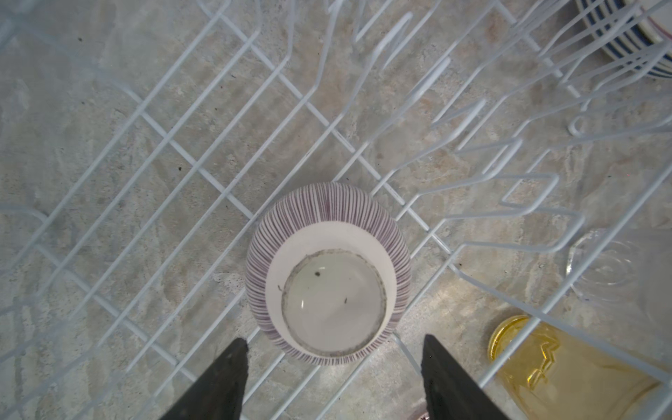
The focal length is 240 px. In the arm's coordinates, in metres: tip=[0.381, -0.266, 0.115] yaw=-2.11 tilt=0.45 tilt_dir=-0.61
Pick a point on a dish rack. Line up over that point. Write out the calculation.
Dish rack: pixel (591, 79)
Where the gripper would land: (323, 278)
Gap right in the picture ≈ 0.231 m
Gap up in the picture ≈ 0.158 m
Picture right, in the arm's axes = (cos(yaw), sin(yaw)) = (cos(-2.11), sin(-2.11)) = (-0.513, -0.858)
Picture up, in the arm's axes = (-sin(yaw), cos(yaw)) = (0.858, -0.513)
Move = gap right · picture right + gap up · picture up = 0.231 · (-0.513, -0.858) + 0.158 · (0.858, -0.513) = (0.017, -0.279) m
Goal = tip + move = (0.381, -0.266) + (0.017, -0.279) = (0.398, -0.545) m
Length of the move = √(0.017² + (-0.279)²) = 0.280 m
Lined up to begin with (within 0.02 m)? 0.280 ≥ 0.02, so no
